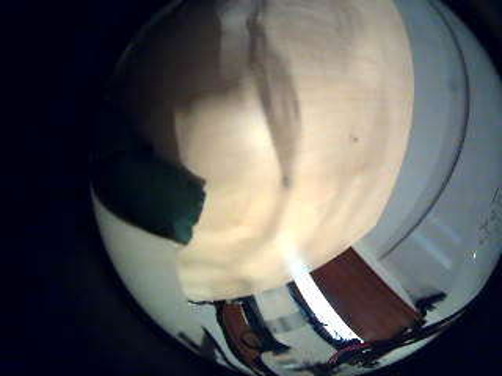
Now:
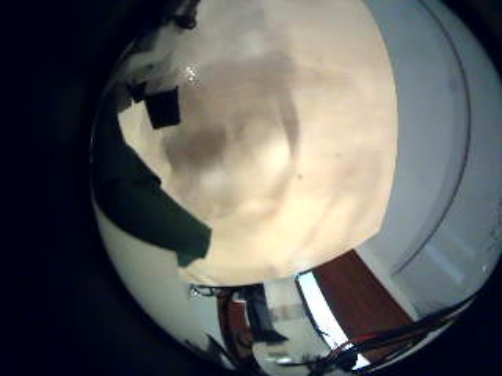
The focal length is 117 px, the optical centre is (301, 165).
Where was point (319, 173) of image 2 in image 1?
[321, 171]
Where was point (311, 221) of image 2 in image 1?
[305, 241]
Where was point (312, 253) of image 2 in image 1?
[306, 266]
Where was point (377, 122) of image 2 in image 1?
[399, 94]
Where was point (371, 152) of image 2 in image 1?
[390, 136]
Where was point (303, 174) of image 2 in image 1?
[291, 178]
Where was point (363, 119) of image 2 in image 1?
[387, 84]
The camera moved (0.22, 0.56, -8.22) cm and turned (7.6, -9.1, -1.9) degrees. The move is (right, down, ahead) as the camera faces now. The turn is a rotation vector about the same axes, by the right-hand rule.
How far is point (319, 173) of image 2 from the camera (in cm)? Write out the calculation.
In image 1: (321, 171)
Lens distortion: small
Corrected for the turn = (321, 171) rotated by (-7.6, 9.1, 1.9) degrees = (341, 188)
Parallax in x = 341 − 319 = 22 px
Pixels from centre = 341 − 301 = 40 px
Depth = (focal length × move right − pixels from centre × move ahead) ÷ parallax = (117 × 0.22 − 40 × (-8.22)) ÷ 22 = (25.74 − (-328.8)) ÷ 22 = 354.54 ÷ 22 = 16.1 cm
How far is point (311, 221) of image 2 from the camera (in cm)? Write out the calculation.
In image 1: (305, 241)
Lens distortion: too large to triangulate
Estimated depth ≈ 18.6 cm
